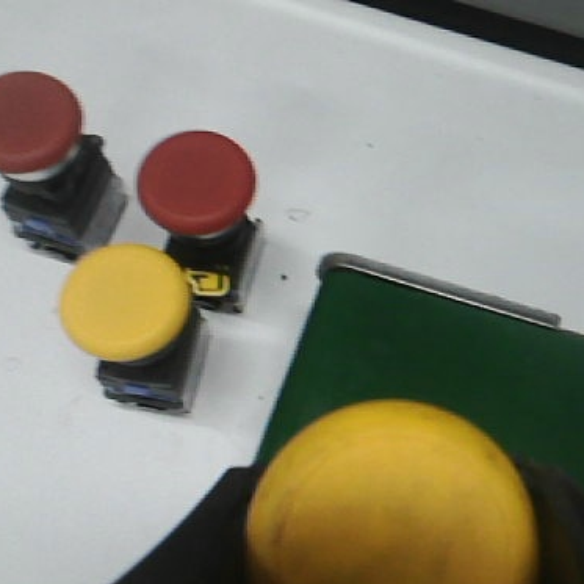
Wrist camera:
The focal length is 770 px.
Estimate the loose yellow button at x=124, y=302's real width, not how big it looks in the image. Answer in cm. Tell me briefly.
The loose yellow button at x=124, y=302 is roughly 3.7 cm across.
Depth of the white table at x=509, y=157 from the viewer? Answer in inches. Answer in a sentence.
The camera sees the white table at x=509, y=157 at a depth of 13.8 in.
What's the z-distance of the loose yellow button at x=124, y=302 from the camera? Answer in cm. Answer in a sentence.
The loose yellow button at x=124, y=302 appears at a camera distance of 23.3 cm.
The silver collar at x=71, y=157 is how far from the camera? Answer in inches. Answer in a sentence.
In camera coordinates, the silver collar at x=71, y=157 has a depth of 10.3 in.
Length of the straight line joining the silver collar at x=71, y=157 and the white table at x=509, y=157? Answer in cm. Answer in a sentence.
The segment joining the silver collar at x=71, y=157 and the white table at x=509, y=157 has a length of 18.8 cm.
